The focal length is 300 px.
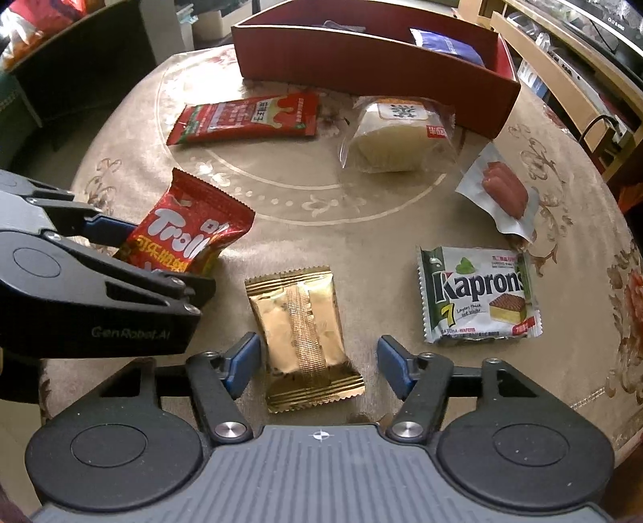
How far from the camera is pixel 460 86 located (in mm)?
201

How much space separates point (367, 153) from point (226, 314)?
0.138 m

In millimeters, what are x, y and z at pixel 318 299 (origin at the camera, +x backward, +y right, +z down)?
(-142, -2, 13)

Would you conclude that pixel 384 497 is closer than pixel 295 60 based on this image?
Yes

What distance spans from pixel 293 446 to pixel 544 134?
1.226 feet

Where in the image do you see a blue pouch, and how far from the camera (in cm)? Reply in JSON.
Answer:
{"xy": [446, 46], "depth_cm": 21.9}

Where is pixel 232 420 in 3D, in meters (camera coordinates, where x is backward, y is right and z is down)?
(-0.060, -0.020, 0.034)

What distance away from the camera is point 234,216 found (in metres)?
0.167

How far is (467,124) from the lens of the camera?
9.08 inches

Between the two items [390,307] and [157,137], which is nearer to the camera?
[390,307]

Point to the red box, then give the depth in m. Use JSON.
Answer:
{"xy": [362, 56], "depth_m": 0.214}

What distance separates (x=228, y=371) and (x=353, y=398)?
77 mm

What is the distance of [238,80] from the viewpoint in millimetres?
279

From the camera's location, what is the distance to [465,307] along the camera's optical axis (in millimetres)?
152

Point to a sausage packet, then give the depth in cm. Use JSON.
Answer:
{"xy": [500, 193], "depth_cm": 17.3}

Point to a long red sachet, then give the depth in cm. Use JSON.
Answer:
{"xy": [245, 117], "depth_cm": 23.0}

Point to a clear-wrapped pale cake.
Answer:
(396, 137)

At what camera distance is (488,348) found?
156 millimetres

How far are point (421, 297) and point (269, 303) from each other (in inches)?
3.51

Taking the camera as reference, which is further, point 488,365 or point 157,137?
point 157,137

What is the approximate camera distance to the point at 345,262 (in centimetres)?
18.1

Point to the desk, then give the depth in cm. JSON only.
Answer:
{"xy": [362, 225], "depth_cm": 19.2}

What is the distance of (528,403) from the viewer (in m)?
0.057
